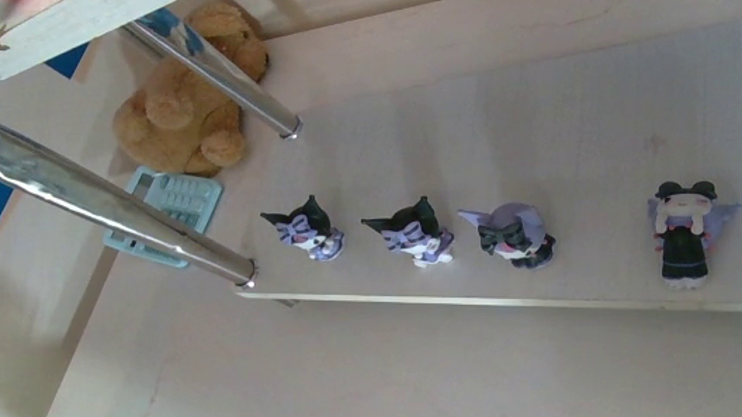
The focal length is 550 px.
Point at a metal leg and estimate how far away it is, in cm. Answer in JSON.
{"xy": [6, 156], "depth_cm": 34.5}
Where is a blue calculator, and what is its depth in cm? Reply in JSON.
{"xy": [187, 198], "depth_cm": 70.1}
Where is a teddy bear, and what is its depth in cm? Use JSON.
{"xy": [179, 125], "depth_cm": 64.7}
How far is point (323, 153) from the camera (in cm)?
52.8
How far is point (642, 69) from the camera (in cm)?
38.8
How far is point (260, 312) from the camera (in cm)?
58.2
